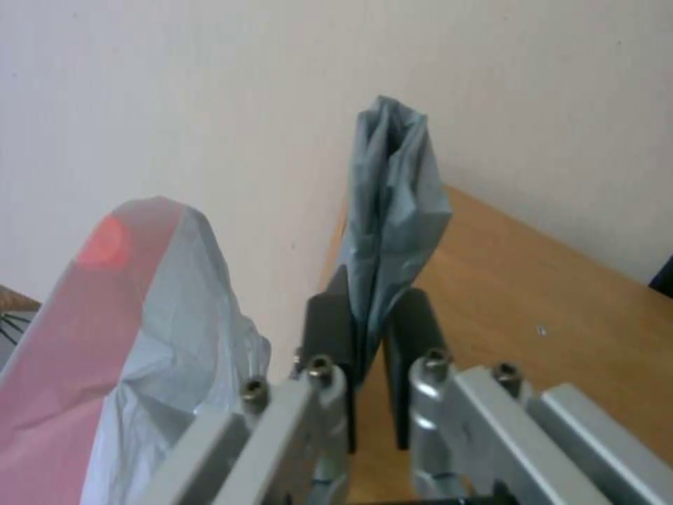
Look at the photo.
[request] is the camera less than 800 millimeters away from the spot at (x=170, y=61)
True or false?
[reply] True.
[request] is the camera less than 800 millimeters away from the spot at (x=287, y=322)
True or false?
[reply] True.
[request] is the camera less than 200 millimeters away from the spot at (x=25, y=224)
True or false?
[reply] False.
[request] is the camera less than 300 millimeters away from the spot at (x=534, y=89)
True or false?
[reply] False.
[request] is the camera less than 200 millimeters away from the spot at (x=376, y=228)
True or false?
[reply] True.
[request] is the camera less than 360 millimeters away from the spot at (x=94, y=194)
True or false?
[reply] False.
